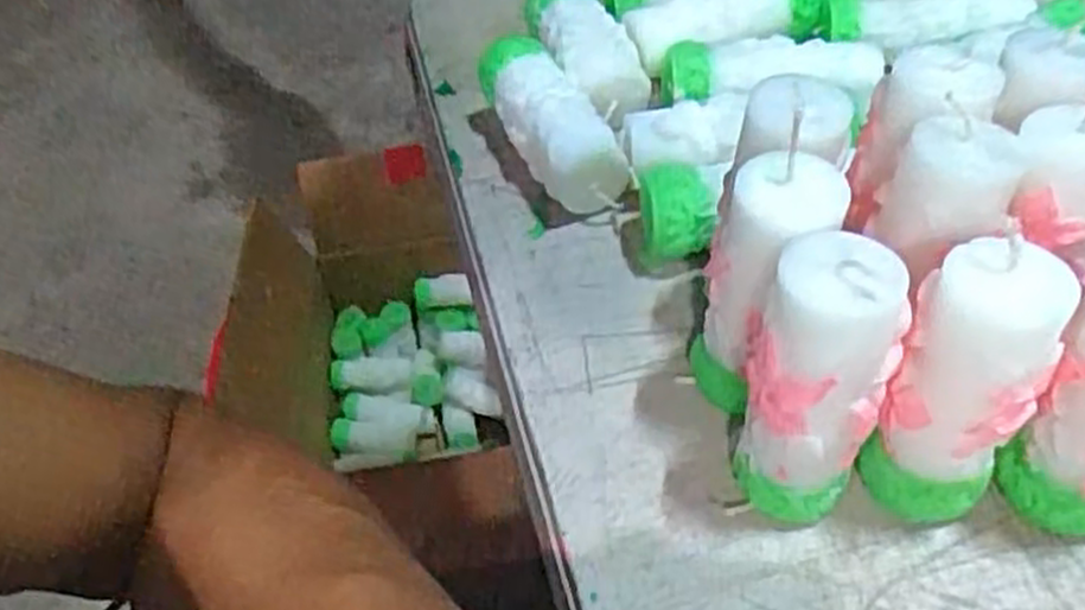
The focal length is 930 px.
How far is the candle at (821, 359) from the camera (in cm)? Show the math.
Edges: (870, 238), (760, 514)
Real size ≈ 9.8 cm
Size in pixels = √((870 - 760)² + (514 - 238)²) = 297 px
Depth = focal length · real size / size in pixels = 930 · 9.8 / 297 = 30.7 cm
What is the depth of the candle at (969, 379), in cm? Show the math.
Edges: (1020, 235), (917, 522)
Real size ≈ 9.9 cm
Size in pixels = √((1020 - 917)² + (522 - 235)²) = 305 px
Depth = focal length · real size / size in pixels = 930 · 9.9 / 305 = 30.2 cm
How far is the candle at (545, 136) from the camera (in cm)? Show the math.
Edges: (491, 43), (614, 206)
Real size ≈ 10.2 cm
Size in pixels = √((614 - 491)² + (206 - 43)²) = 204 px
Depth = focal length · real size / size in pixels = 930 · 10.2 / 204 = 46.5 cm
